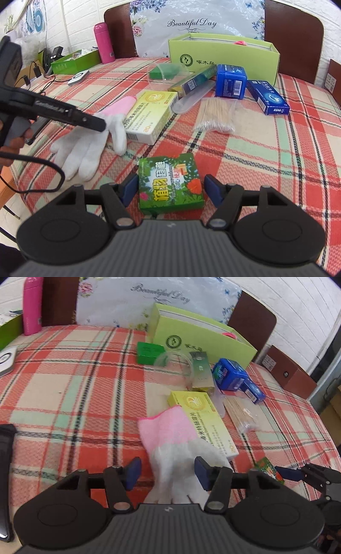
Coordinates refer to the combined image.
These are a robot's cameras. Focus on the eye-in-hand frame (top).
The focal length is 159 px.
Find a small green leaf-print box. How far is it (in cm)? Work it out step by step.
Location: (170, 183)
Edges: (138, 189), (200, 181)
Apparent size = sqrt((200 - 138)^2 + (189 - 181)^2) = 63 px
Physical size ≈ 5.4 cm
Depth = focal length * physical size / apparent size = 159 * 5.4 / 63 = 13.6 cm
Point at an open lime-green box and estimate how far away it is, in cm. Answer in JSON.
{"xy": [224, 55], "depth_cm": 31.6}
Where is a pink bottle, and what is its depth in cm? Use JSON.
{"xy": [104, 44], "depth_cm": 54.2}
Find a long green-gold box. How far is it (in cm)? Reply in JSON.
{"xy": [193, 81], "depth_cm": 28.3}
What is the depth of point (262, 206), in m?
0.064
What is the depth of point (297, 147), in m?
0.184
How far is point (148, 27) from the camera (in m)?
0.481
